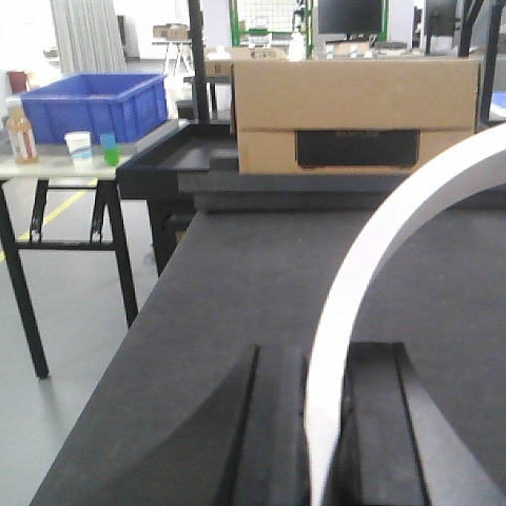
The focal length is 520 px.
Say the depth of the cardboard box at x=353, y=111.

99.6 centimetres

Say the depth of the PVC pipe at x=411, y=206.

11.3 centimetres

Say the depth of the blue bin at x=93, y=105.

154.8 centimetres

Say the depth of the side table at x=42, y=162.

153.2 centimetres

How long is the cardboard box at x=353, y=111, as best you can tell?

45.5 centimetres

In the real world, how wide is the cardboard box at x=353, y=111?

21.2 centimetres

